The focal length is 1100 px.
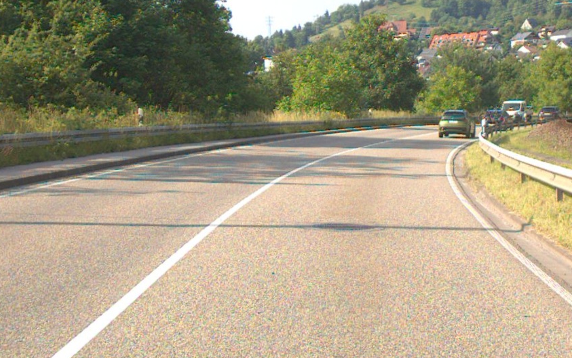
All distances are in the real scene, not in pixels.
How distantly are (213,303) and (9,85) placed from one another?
1194 inches

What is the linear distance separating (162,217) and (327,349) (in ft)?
27.3

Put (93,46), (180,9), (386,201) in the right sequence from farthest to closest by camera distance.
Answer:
(180,9)
(93,46)
(386,201)

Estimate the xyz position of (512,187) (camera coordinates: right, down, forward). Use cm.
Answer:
(406, 15, 1954)

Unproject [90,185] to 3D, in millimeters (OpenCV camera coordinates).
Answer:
(-3705, 103, 21047)

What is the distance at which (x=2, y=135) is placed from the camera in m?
24.6

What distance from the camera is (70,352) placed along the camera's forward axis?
7.13 metres

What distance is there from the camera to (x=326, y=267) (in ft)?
36.1

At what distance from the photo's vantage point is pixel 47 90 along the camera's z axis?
3758 cm

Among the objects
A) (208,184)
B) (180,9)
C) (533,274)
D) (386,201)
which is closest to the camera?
(533,274)

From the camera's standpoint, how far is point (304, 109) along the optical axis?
7387cm

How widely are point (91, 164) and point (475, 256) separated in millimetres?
14706

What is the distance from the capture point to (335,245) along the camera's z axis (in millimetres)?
12833

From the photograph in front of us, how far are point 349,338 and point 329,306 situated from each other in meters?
1.14

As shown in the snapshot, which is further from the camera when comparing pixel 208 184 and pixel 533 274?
pixel 208 184

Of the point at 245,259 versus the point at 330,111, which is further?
the point at 330,111

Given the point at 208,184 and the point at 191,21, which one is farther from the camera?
the point at 191,21

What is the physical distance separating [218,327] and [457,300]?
7.85ft

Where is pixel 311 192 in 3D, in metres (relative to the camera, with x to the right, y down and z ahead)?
(0.47, 0.24, 20.68)

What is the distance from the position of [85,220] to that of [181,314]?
22.0 ft

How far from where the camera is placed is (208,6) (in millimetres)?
49193

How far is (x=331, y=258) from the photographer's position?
11.8m

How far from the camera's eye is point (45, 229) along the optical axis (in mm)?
13784
